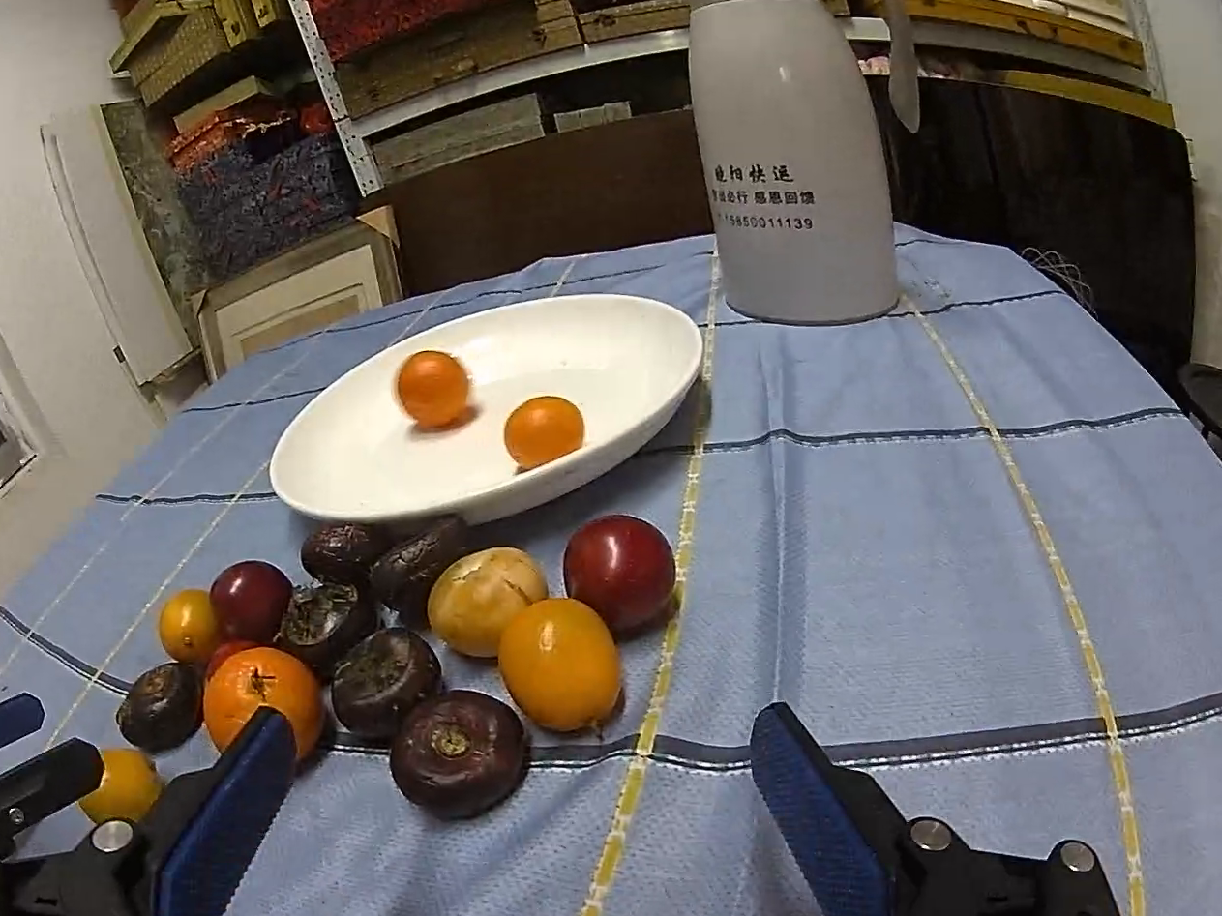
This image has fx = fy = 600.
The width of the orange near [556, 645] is 3.4 centimetres.
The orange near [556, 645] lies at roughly 17.1 centimetres from the camera.
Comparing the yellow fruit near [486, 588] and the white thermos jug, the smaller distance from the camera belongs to the yellow fruit.
